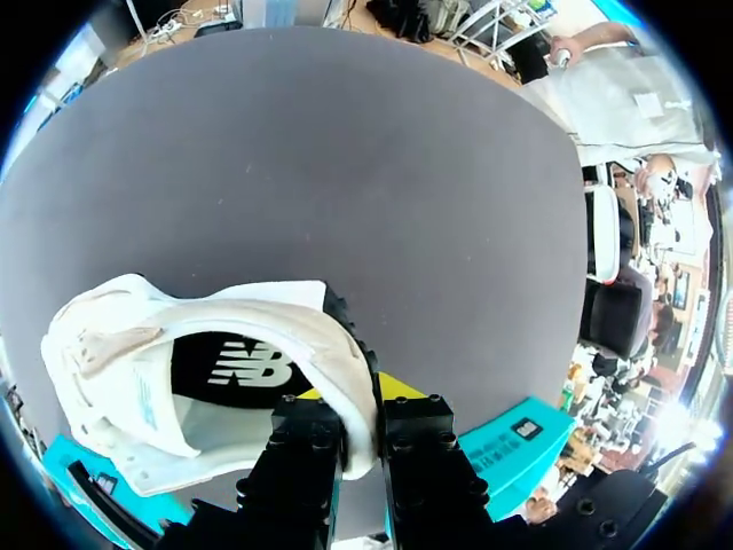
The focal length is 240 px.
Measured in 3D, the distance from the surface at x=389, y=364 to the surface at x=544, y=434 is 35.3 cm.
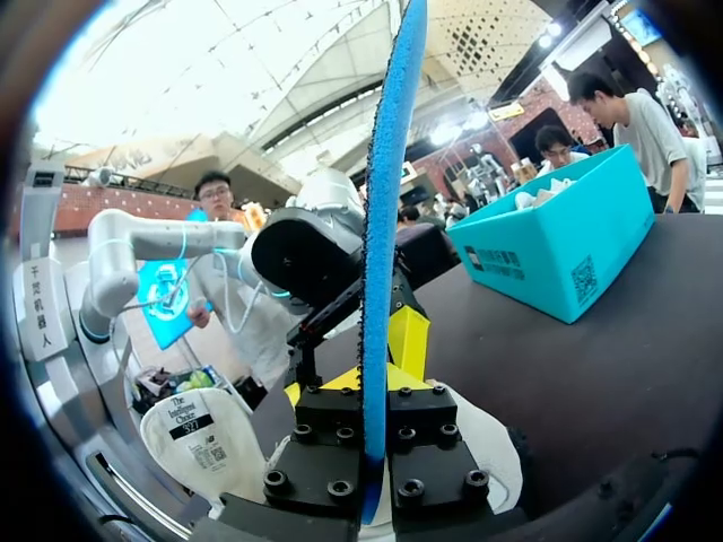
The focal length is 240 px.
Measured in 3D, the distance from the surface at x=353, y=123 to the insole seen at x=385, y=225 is 706.0 cm.
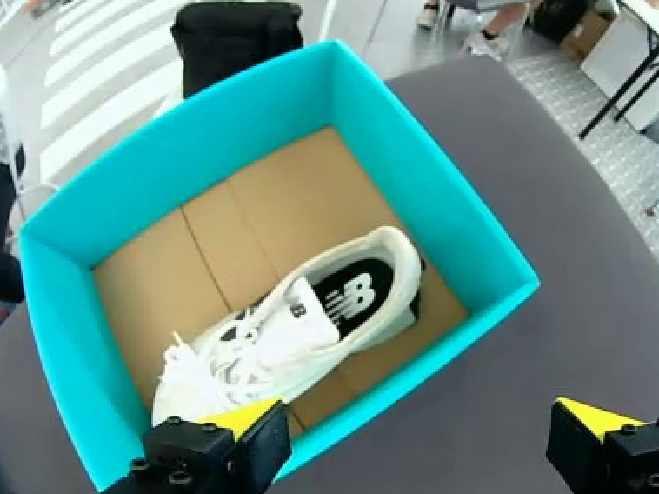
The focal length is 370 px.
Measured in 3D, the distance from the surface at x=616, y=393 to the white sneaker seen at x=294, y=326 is 39.4 cm.
